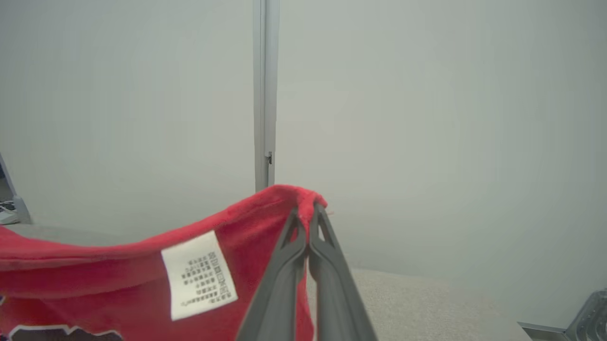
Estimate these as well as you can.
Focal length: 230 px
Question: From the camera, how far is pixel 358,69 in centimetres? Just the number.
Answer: 53.4

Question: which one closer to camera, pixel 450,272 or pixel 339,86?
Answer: pixel 339,86

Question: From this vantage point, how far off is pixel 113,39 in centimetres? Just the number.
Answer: 60.3

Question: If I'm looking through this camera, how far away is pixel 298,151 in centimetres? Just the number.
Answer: 62.6

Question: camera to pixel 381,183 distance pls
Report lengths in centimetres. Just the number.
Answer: 62.0

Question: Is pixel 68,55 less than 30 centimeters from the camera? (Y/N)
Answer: N.

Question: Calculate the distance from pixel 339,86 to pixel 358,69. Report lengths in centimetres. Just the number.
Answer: 5.5

